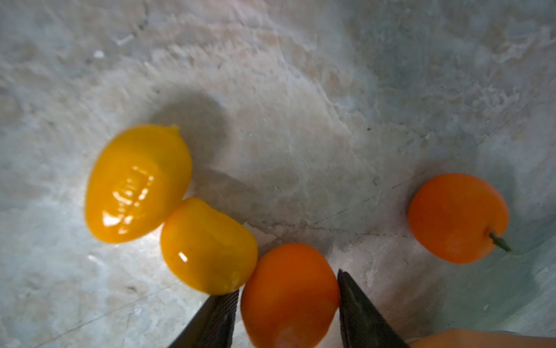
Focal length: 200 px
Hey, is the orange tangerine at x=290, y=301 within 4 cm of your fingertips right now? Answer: Yes
